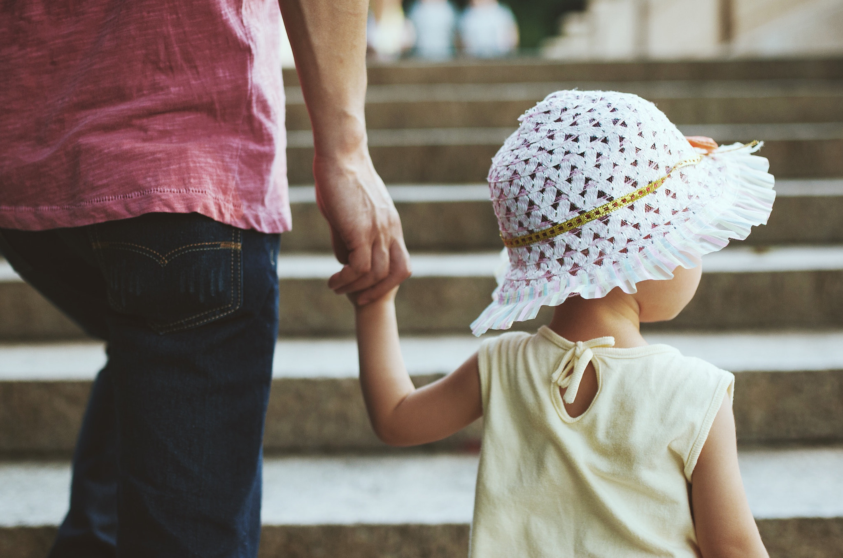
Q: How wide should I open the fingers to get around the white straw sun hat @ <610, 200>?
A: Approximately 22.2 centimeters.
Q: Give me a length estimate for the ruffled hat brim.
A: Approximately 27.3 centimeters.
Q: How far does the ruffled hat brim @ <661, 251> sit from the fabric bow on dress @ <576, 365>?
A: Approximately 11.5 centimeters.
